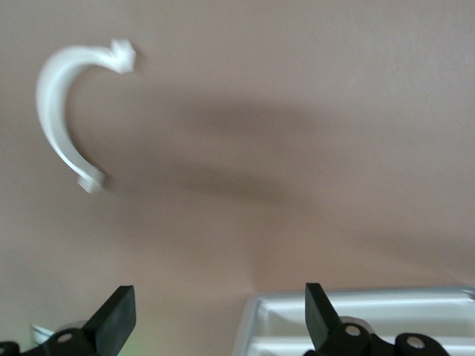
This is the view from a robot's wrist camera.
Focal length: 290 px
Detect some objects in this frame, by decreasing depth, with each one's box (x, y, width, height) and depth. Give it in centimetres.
white plastic tray: [232, 286, 243, 70], 38.2 cm
white curved plastic piece: [36, 39, 100, 155], 35.0 cm

